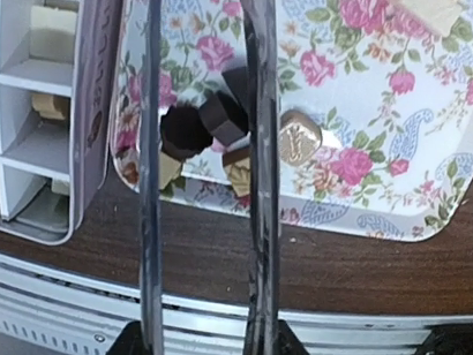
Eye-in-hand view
Does the floral tray at (472, 28) have to move left or right to be centred horizontally in the picture?
Left.
Is 20cm of forward travel too little to carry the fingertips to the point where they line up with the floral tray at (472, 28)? Reply YES or NO.
NO.
